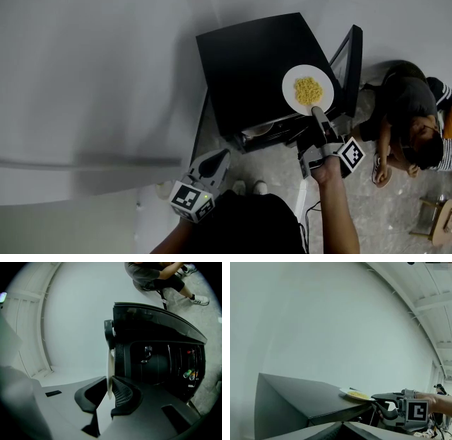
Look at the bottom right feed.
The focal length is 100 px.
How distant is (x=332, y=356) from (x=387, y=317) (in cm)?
104.8

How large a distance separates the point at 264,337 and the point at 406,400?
0.904 metres

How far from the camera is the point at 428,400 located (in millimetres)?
180

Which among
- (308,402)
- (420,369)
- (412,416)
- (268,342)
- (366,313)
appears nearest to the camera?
(308,402)

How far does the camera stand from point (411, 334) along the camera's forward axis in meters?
1.743

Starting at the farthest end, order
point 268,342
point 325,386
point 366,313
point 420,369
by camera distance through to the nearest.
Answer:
point 420,369 > point 366,313 > point 268,342 > point 325,386

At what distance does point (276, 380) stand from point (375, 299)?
1468mm

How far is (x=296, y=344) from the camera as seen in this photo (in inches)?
30.21

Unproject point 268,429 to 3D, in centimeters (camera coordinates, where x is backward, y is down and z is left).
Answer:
(-16.1, 18.6, 18.8)

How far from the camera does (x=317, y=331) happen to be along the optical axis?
867mm

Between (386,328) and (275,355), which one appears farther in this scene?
(386,328)

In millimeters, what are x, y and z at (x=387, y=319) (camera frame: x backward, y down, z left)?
(-1374, -484, -661)

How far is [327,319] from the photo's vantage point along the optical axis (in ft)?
3.033

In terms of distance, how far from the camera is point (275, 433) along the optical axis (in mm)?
138

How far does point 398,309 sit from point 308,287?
1.463 metres

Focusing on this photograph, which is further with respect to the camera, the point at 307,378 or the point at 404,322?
the point at 404,322

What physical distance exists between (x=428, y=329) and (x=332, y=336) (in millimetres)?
2392

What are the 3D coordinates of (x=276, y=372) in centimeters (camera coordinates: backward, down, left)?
(-66.1, 15.0, 50.1)

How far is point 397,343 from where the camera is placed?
145.6 cm

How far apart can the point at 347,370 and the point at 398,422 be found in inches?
30.42

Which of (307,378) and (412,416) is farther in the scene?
(307,378)

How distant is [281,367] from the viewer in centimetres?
68.7

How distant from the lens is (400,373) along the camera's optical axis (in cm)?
146.0
